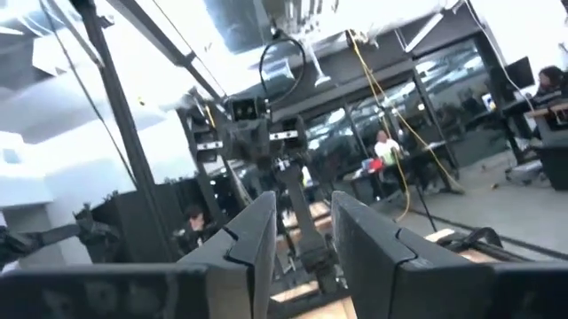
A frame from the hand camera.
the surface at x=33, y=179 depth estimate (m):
3.22
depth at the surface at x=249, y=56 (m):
3.82
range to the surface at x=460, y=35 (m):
4.11
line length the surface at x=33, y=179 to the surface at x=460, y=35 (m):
5.79
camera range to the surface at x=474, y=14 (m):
4.09
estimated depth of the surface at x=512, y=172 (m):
3.33
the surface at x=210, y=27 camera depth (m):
3.08
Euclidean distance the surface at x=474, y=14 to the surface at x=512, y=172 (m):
2.36
